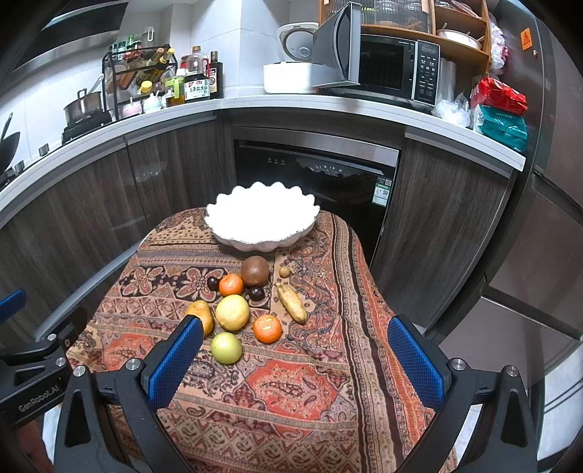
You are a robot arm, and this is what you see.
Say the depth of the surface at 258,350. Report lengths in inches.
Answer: Around 13 inches.
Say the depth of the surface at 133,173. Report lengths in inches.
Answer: Around 20 inches.
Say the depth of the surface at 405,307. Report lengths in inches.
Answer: Around 31 inches.
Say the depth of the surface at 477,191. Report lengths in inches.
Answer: Around 17 inches.
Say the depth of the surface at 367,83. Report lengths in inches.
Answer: Around 24 inches.
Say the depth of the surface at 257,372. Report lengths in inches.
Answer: Around 12 inches.
